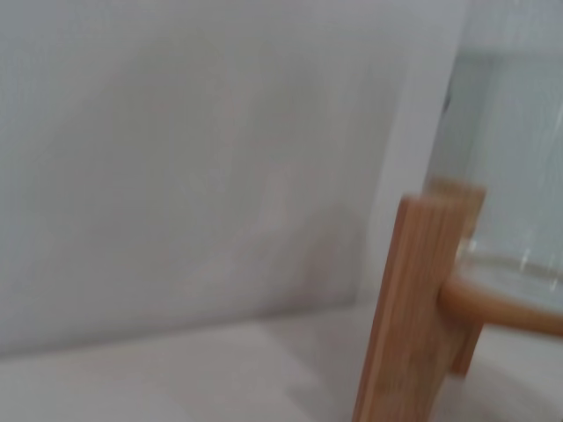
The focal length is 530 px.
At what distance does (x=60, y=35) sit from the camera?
298 millimetres

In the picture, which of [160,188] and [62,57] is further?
[160,188]

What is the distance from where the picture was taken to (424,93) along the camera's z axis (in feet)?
1.649

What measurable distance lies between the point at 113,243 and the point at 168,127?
0.086 meters

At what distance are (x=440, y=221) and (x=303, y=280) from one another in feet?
0.737

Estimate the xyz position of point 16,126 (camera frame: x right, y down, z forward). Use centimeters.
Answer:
(-14.4, -4.9, 30.1)

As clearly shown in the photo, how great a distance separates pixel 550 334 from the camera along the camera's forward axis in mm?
262

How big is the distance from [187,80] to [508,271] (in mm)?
236

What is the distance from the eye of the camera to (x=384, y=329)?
0.911ft

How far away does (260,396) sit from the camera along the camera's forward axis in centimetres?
34.1

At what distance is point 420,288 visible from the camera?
0.278m

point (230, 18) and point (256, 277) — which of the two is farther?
point (256, 277)

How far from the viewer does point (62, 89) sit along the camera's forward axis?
12.15 inches

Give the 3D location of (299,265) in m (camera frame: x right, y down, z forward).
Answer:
(0.021, 0.046, 0.473)

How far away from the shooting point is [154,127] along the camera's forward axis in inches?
13.78

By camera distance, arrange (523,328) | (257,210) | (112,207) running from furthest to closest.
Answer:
(257,210), (112,207), (523,328)

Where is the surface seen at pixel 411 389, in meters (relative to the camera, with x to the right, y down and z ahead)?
(0.074, 0.096, 0.294)

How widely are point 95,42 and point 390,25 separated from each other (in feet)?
0.810

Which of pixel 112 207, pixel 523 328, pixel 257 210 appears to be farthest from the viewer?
pixel 257 210

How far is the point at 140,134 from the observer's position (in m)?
0.346

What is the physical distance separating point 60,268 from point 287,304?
205 millimetres

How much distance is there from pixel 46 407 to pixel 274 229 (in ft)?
0.702
